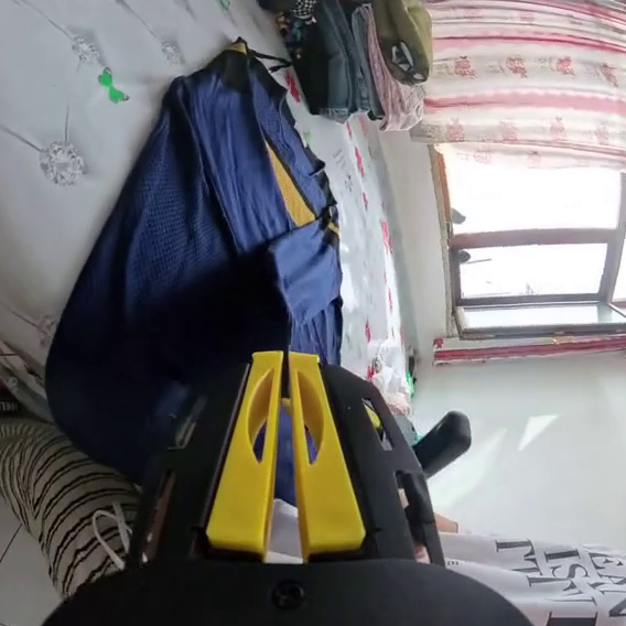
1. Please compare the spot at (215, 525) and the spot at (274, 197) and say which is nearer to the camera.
The spot at (215, 525).
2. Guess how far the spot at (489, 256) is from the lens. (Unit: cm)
207.0 centimeters.
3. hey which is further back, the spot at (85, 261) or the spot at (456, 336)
The spot at (456, 336).
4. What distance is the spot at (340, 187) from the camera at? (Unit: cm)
83.7 centimeters.
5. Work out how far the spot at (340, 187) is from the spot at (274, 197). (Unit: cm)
47.8 centimeters.
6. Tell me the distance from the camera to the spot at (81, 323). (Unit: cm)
16.0 centimeters.
